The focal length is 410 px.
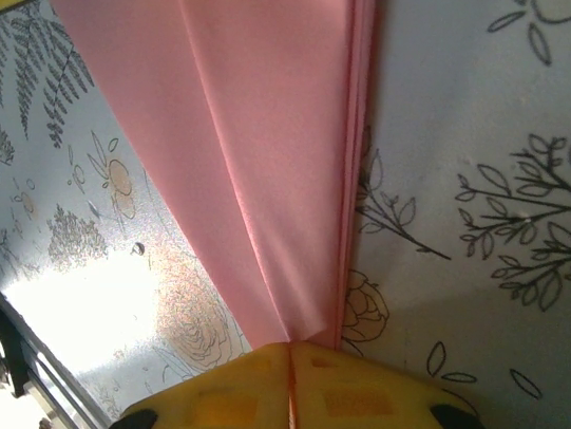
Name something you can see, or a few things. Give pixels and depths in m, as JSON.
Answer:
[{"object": "paper", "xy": [263, 142], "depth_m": 0.075}]

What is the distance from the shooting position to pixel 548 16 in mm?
45

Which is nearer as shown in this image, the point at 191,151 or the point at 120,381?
the point at 191,151

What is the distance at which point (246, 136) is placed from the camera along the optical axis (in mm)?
77

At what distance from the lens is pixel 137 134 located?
10.1 cm

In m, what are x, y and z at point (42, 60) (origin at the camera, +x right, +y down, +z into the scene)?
(-0.072, -0.045, 0.120)

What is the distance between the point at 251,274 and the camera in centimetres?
9.2

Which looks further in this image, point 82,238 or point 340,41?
point 82,238

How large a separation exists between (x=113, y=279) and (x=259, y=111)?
0.318 feet

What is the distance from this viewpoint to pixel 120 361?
0.542 feet

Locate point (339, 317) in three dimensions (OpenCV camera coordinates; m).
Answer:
(0.010, 0.020, 0.080)

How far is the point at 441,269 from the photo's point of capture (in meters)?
0.064

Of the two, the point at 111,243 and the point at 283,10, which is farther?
the point at 111,243

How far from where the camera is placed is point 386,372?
0.075m

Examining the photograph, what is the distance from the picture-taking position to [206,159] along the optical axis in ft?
0.288

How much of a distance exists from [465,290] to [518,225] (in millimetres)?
13

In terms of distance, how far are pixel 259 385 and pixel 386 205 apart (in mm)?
38
